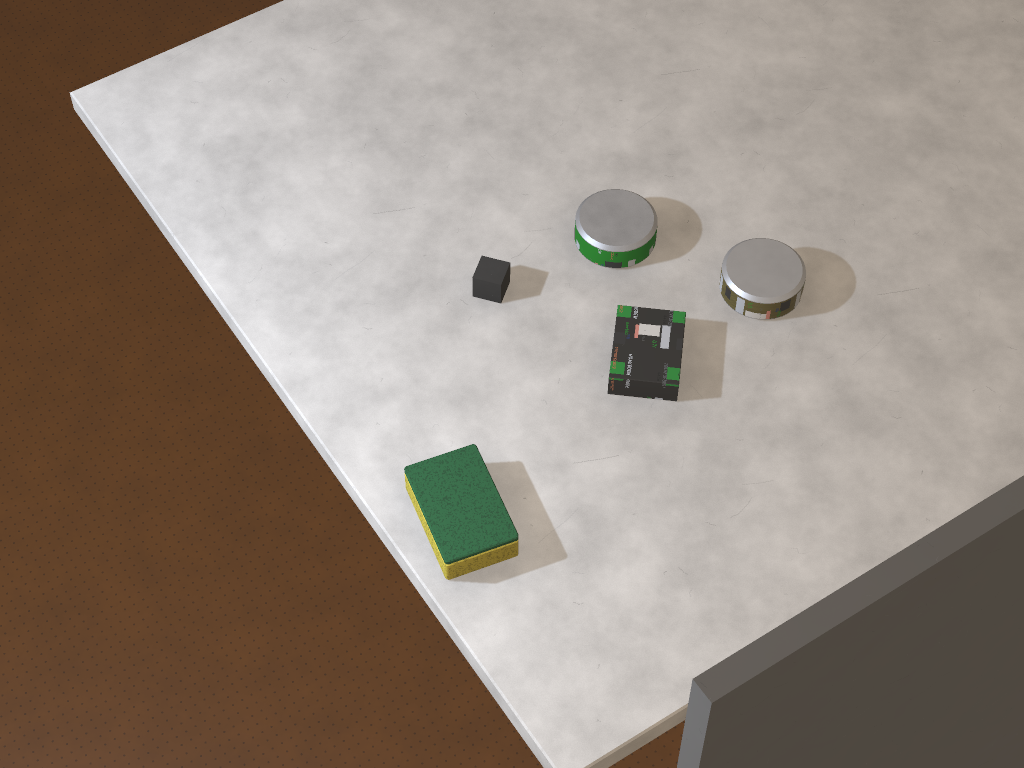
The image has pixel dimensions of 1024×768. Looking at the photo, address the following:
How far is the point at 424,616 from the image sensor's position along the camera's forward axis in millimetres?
2600

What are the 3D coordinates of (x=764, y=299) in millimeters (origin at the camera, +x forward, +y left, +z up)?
(1856, -252, 84)

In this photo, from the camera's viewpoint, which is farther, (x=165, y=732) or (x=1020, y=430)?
(x=165, y=732)

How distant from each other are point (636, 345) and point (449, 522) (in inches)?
10.78

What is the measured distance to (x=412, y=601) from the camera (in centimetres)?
261.4

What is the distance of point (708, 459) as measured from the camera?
1.785m

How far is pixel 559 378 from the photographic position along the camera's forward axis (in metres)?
1.840

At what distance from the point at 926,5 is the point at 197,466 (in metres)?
1.246

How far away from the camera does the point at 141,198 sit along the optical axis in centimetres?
199.7

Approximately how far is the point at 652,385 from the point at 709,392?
6.3 centimetres

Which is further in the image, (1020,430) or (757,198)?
(757,198)

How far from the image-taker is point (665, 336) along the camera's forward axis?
1834mm

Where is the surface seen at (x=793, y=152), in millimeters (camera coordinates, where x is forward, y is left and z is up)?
(2017, -305, 251)

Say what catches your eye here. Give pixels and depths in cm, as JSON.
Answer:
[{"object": "sponge", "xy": [461, 511], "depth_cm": 170.9}, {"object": "box", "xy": [647, 353], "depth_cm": 182.2}]

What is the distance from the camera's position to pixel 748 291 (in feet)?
6.102

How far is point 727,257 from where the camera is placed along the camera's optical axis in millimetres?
1886

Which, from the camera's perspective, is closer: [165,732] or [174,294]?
[165,732]

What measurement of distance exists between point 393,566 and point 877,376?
1000 mm
